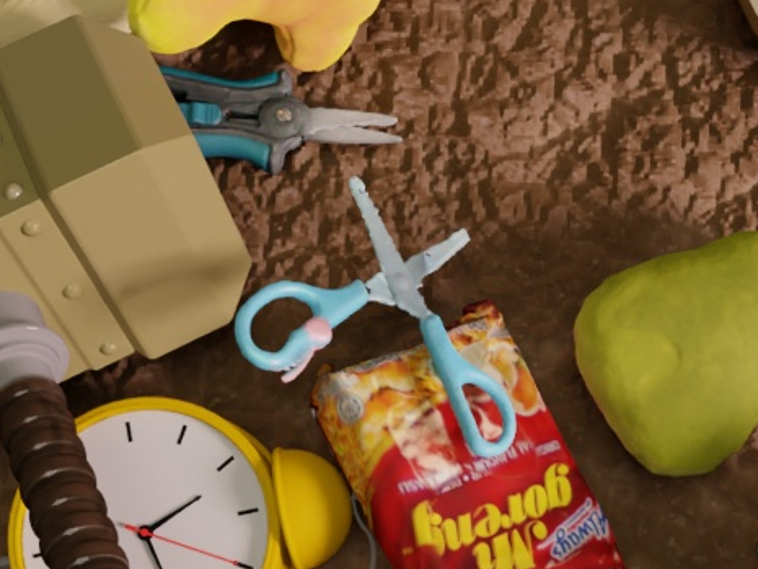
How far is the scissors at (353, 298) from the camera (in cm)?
57.5
